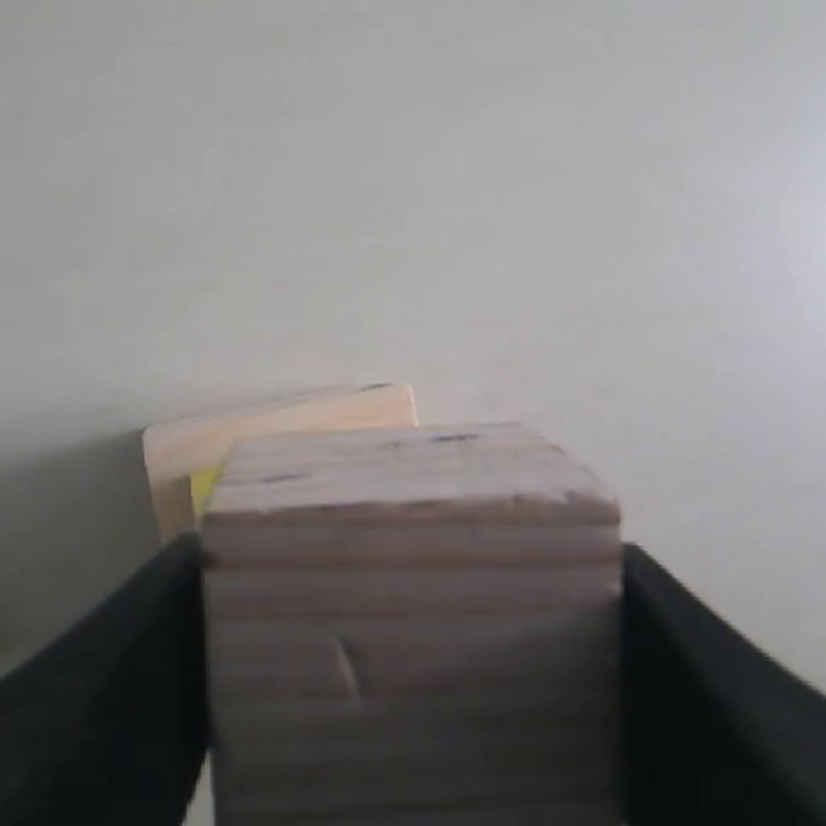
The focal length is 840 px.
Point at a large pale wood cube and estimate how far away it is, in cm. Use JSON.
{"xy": [413, 589], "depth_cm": 9.9}
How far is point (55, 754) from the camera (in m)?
0.067
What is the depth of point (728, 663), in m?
0.085
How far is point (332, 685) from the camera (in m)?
0.099
